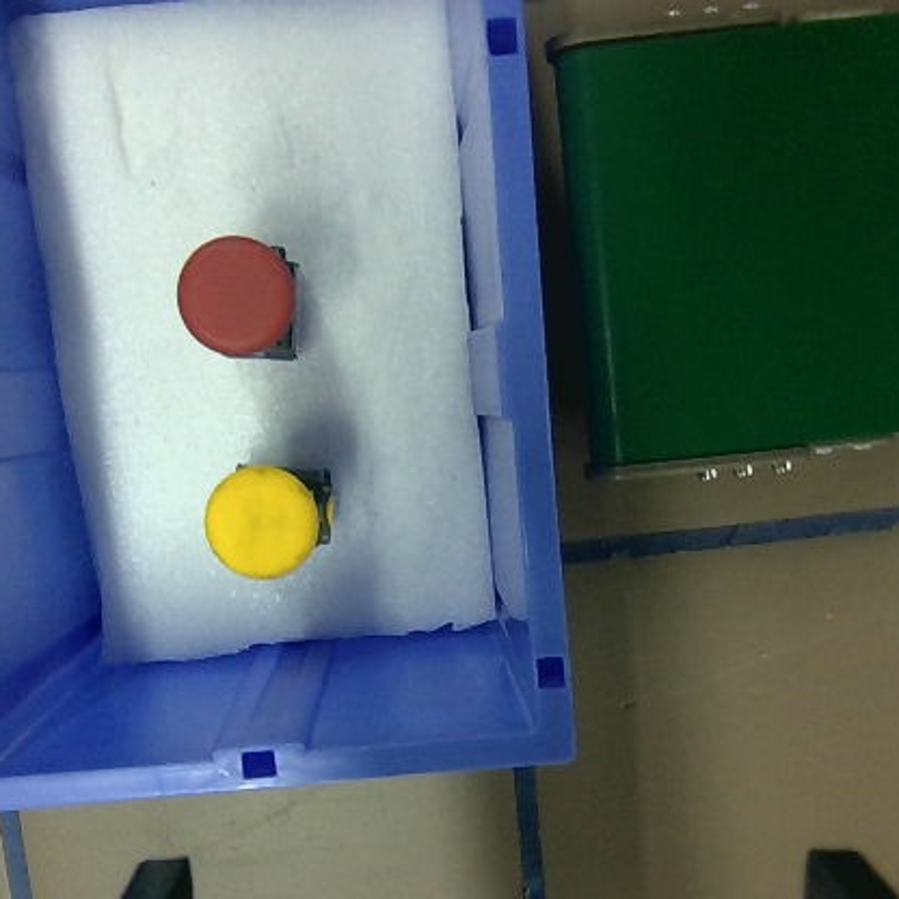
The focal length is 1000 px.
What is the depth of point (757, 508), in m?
0.45
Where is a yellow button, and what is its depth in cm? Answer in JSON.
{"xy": [262, 508], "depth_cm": 33.7}
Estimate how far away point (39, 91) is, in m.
0.39
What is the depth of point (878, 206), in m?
0.36
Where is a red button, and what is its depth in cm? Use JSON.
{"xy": [238, 292], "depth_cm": 32.9}
